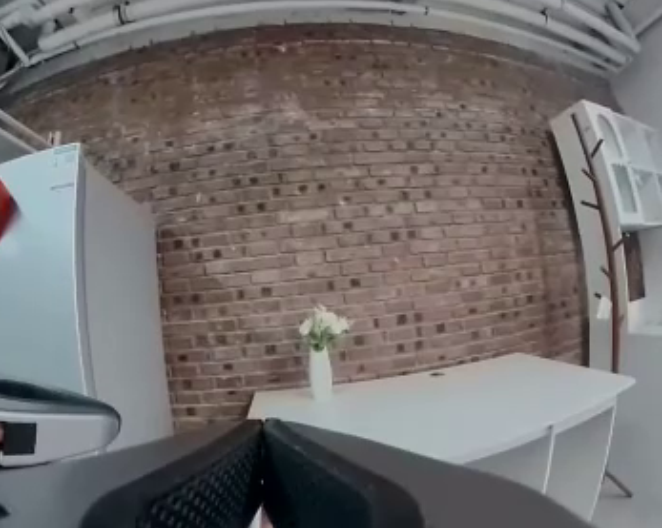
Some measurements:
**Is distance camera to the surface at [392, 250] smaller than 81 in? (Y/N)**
Y

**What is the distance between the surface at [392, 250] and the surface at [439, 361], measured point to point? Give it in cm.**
Looks like 50.5 cm.

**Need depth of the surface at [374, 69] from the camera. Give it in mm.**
About 1311 mm.

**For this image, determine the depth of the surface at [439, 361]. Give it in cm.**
I'd estimate 119.1 cm.

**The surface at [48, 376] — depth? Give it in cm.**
It's 40.6 cm away.

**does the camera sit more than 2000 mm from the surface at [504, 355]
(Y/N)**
N

